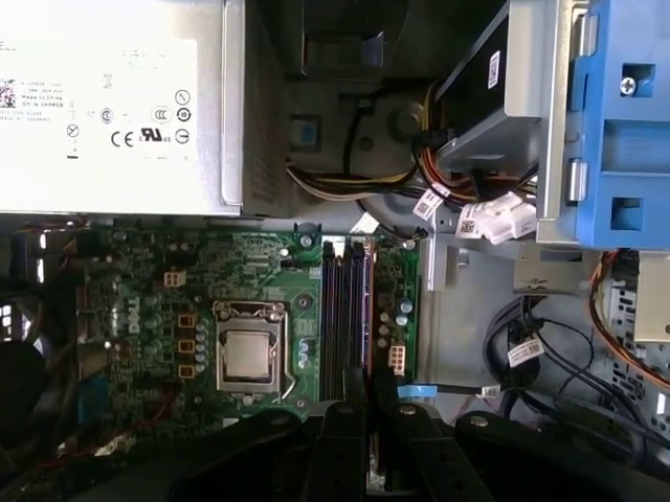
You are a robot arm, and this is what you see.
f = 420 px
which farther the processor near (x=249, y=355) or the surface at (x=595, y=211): the processor near (x=249, y=355)
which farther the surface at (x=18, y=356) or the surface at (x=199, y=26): the surface at (x=18, y=356)
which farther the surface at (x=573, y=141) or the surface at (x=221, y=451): the surface at (x=573, y=141)
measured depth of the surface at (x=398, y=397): 5.1in
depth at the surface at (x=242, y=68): 5.7in
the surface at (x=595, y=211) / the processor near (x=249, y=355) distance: 9.1in
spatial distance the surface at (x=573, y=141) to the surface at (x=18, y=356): 10.3in
